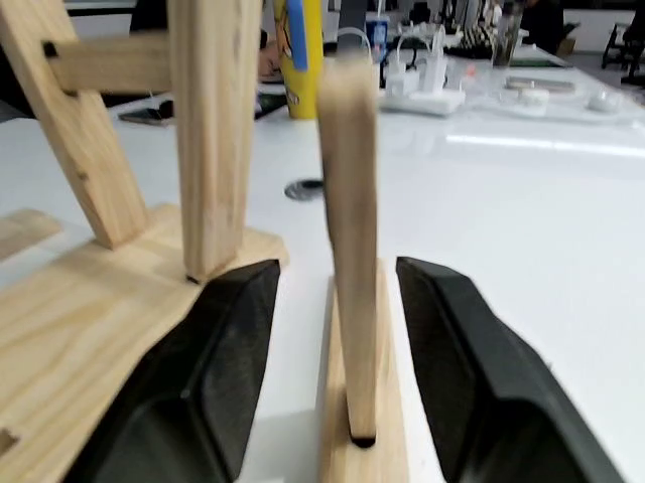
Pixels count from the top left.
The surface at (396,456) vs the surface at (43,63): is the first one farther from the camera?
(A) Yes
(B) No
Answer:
(B)
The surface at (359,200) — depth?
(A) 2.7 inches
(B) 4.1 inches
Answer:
(A)
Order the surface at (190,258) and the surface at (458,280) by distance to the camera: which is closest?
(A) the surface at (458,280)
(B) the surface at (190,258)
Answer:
(A)
